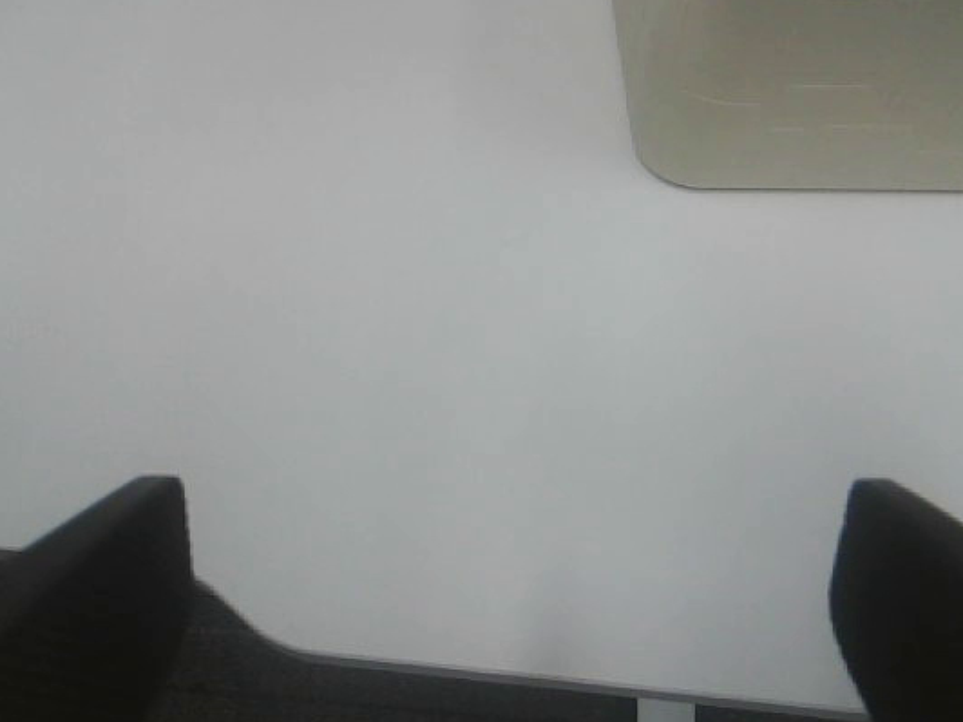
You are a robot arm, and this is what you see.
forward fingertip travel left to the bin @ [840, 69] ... 25 cm.
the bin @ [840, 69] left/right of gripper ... Right.
